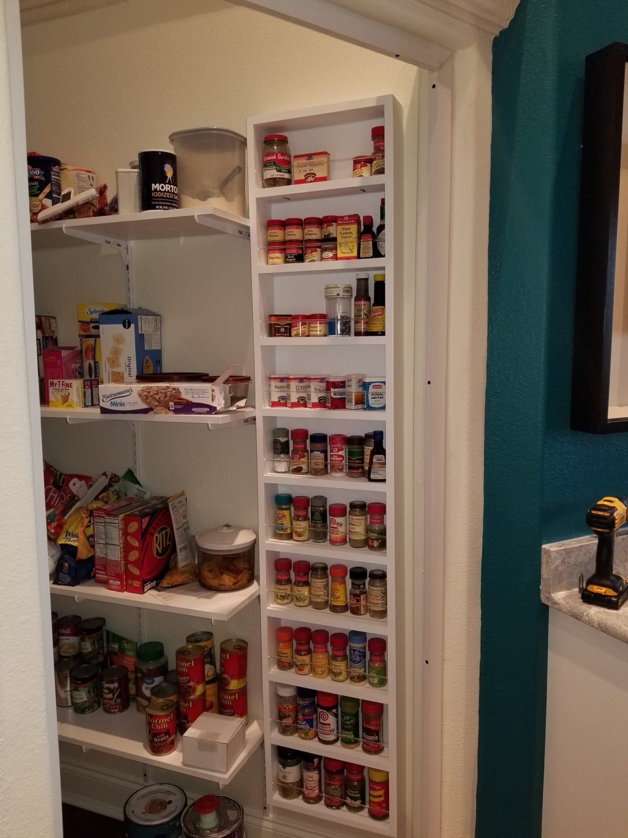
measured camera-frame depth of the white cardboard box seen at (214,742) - 164.7 centimetres
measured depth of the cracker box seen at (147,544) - 172.5 centimetres
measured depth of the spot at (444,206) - 141.7 centimetres
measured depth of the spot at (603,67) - 133.4 centimetres
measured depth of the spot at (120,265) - 184.5 centimetres
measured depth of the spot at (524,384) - 142.4 centimetres
